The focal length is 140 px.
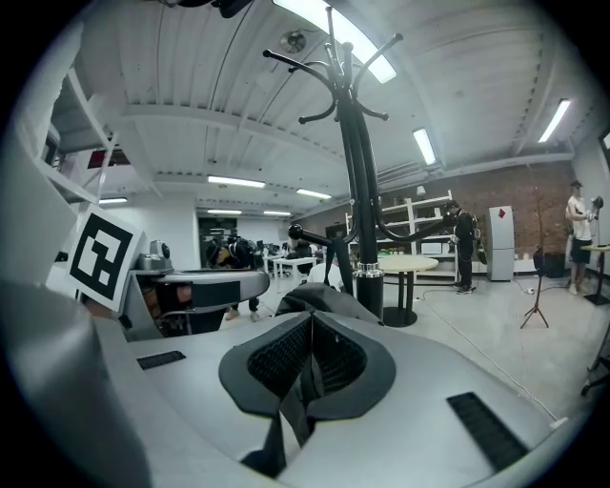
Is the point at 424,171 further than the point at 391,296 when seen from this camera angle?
Yes

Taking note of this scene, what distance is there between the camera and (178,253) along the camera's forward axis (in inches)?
124.33

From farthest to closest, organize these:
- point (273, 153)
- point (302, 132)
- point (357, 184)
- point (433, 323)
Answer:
point (273, 153) → point (302, 132) → point (433, 323) → point (357, 184)

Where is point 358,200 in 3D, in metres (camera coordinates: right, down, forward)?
(0.081, -0.073, 0.234)

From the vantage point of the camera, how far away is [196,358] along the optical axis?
4.6 cm

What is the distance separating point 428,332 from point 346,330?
5.991ft

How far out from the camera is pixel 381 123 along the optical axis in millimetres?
1713

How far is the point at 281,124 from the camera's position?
1.756 meters

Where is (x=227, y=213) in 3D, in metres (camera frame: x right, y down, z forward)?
(-2.760, -1.009, 4.300)

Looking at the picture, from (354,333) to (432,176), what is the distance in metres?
4.227

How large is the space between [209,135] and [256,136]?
0.765 m

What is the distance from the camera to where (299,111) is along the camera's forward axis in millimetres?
1536

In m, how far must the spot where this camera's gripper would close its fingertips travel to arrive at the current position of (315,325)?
0.016

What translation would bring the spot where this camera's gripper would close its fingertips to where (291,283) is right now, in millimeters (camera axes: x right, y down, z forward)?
(-534, 1035, 3704)

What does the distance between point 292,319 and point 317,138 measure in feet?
9.151

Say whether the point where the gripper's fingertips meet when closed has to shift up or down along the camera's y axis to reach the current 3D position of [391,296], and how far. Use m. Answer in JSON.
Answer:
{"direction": "down", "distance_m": 0.866}

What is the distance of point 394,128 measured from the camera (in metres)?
1.765

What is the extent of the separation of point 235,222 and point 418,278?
560.3cm

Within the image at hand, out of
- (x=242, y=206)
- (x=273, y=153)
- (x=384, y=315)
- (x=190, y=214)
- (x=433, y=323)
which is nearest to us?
(x=433, y=323)

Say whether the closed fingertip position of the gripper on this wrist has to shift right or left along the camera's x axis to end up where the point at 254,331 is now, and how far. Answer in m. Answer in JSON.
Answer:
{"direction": "left", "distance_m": 0.027}

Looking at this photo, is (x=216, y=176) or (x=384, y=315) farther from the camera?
(x=216, y=176)

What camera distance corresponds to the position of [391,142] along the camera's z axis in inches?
84.45

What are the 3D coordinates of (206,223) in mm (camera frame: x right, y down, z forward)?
(-3437, -660, 4096)

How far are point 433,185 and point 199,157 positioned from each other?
5166 mm

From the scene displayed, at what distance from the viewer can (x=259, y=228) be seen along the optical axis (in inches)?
192.16

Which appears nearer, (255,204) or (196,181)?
(196,181)

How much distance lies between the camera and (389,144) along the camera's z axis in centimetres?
220.8
